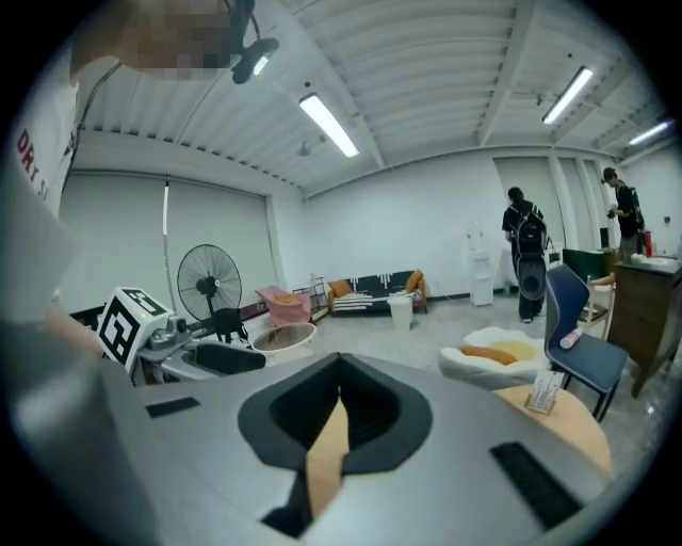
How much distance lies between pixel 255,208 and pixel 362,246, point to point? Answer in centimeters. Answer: 221cm
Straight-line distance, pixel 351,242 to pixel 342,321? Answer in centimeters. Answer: 161cm
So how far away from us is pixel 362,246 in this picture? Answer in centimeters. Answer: 324cm
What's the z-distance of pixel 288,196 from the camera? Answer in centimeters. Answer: 307cm
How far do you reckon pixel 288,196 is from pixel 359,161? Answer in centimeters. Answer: 161cm
